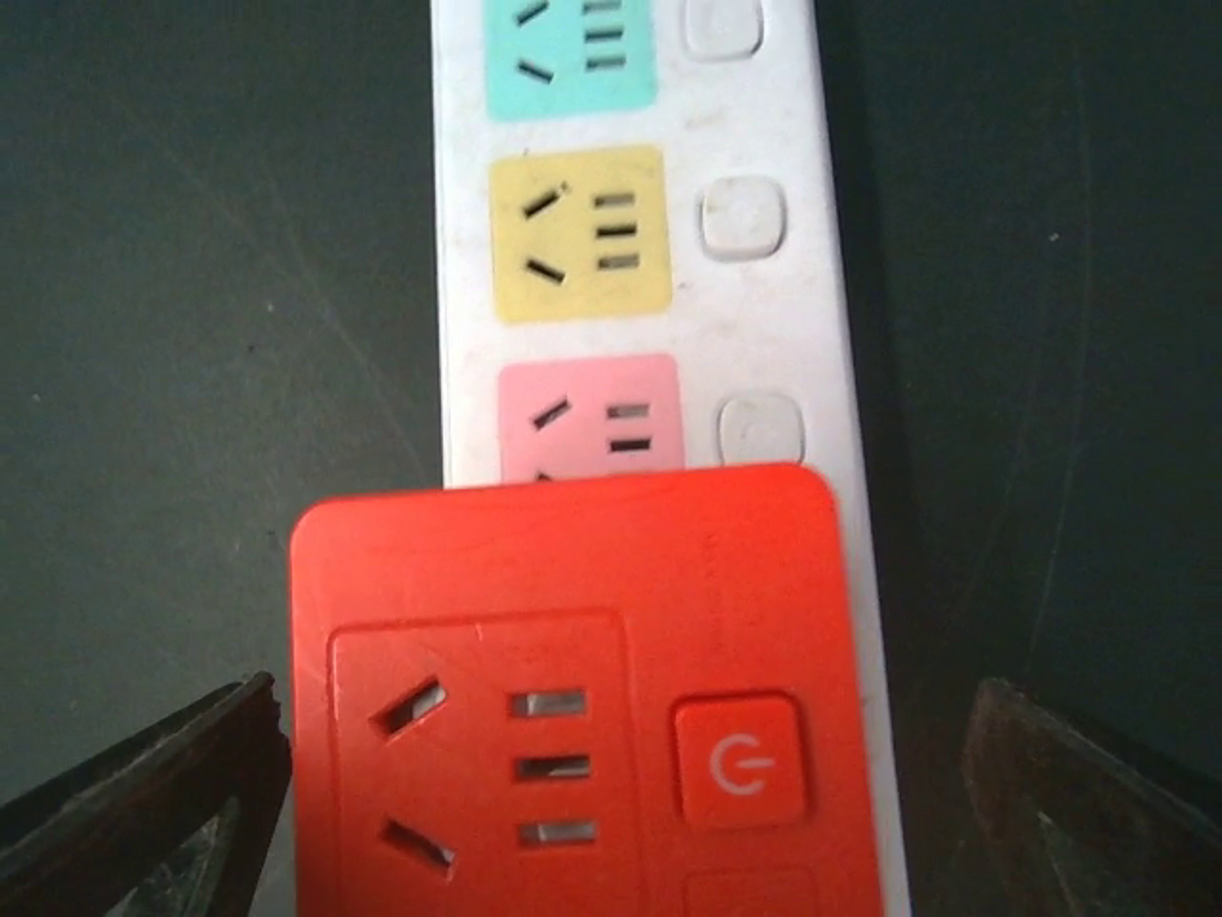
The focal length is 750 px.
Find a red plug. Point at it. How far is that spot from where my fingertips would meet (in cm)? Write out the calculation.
Where the fingertips would meet: at (625, 721), depth: about 9.6 cm
Red plug: at (575, 692), depth: about 7.7 cm
Ahead = object depth - fingertip depth = 7.7 - 9.6 = -1.9 cm
Right of the fingertips: about -0.6 cm
Down from the fingertips: about -0.9 cm
Distance = sqrt(ahead^2 + right^2 + down^2) = sqrt((-1.9)^2 + (-0.6)^2 + (-0.9)^2) = 2.2 cm
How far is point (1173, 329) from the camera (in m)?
0.16
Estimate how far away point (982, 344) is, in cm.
16.5
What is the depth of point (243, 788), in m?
0.09
